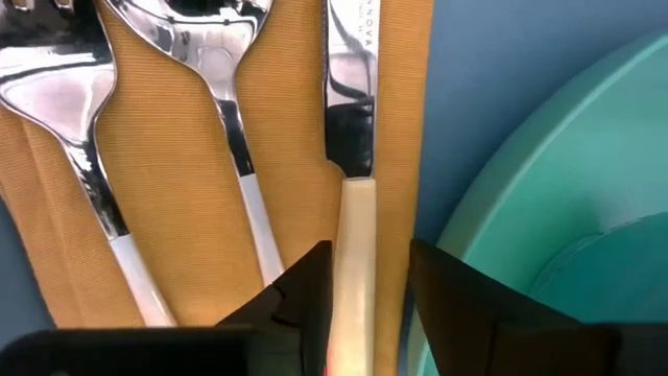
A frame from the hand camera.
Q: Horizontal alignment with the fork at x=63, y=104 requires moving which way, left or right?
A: left
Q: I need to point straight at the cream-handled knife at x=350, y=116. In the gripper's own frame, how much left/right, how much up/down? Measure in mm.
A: left by 6 mm, up by 42 mm
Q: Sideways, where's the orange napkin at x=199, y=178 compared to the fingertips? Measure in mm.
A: left by 51 mm
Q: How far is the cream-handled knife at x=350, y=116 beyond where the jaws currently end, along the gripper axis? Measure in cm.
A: around 0.9 cm
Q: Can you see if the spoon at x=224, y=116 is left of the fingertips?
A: yes
